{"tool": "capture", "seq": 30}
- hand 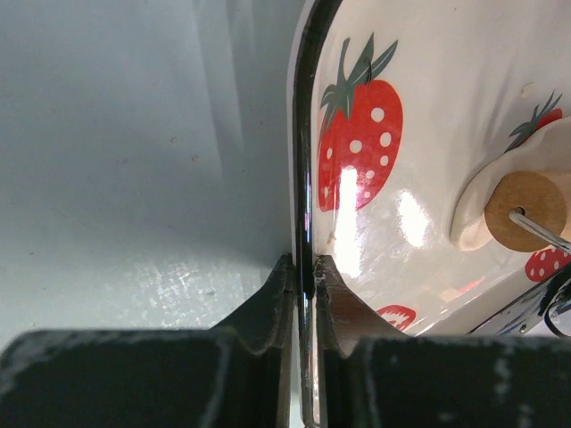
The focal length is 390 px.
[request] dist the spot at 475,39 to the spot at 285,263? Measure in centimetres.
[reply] Around 10.3 cm
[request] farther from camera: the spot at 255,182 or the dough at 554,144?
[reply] The dough at 554,144
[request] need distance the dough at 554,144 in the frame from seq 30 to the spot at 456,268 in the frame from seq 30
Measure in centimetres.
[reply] Around 9.0 cm
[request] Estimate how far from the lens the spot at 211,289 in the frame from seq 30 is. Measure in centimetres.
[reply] Around 13.7 cm
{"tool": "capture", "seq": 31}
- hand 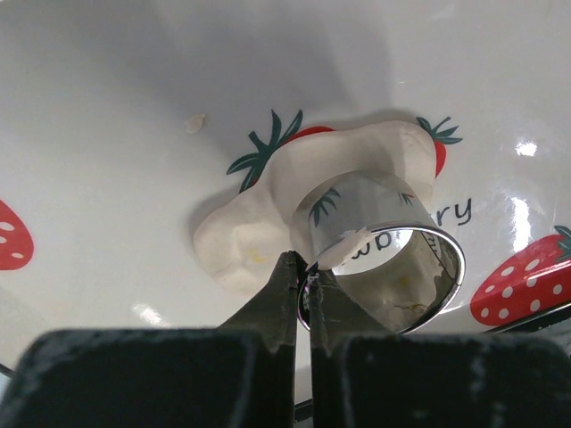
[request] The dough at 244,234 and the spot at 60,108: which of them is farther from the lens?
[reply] The dough at 244,234
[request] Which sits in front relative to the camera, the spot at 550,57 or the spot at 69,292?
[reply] The spot at 550,57
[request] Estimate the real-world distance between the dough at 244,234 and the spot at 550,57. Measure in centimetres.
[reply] Around 14.3 cm
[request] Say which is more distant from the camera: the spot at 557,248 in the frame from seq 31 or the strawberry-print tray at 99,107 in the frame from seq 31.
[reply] The spot at 557,248 in the frame from seq 31
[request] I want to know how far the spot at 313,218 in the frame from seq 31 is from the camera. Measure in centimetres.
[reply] Around 13.7 cm
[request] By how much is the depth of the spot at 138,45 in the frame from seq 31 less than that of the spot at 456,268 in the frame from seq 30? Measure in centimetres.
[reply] 11.5 cm
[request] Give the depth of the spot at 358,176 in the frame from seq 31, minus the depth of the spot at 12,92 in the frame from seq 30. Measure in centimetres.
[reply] 7.0 cm
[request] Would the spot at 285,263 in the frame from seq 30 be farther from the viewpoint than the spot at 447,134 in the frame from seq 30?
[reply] No
